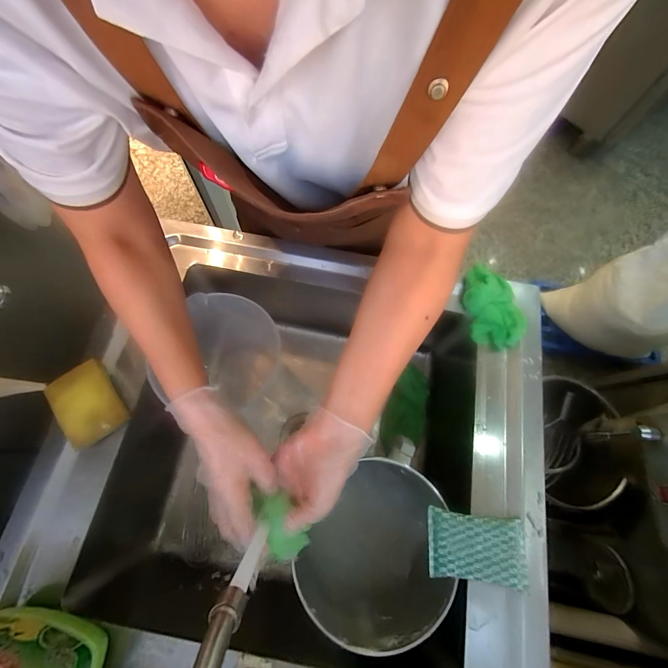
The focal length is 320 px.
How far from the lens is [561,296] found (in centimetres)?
134.0

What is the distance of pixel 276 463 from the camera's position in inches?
14.51

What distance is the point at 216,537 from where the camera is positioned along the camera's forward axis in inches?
24.23

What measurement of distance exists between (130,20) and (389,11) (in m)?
0.124

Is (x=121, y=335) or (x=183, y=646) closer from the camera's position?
(x=183, y=646)

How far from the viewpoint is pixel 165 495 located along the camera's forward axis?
24.37 inches

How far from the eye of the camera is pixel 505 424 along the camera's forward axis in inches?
19.16

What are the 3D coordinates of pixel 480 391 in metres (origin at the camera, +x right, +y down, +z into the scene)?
(0.229, 0.090, 0.501)

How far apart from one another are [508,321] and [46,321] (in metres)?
0.791

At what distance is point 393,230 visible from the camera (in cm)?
30.5

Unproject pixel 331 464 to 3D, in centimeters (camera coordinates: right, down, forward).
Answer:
(-0.3, 13.2, 32.3)

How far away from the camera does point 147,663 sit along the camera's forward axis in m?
0.391

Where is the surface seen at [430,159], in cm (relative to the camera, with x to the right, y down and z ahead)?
(6.6, -11.9, 22.1)

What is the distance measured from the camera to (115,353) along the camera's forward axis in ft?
1.618

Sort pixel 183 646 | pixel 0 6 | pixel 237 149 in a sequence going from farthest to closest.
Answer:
pixel 183 646, pixel 237 149, pixel 0 6

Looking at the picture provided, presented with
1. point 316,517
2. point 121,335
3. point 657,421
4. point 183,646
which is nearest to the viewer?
point 316,517

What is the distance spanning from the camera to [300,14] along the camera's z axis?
0.150m

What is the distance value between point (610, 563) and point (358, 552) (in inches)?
23.17

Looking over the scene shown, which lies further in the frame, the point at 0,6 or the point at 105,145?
the point at 105,145

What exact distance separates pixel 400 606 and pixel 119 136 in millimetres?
710

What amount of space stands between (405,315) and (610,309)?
3.790ft

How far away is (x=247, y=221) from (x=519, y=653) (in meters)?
0.726

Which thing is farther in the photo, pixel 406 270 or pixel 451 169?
pixel 406 270
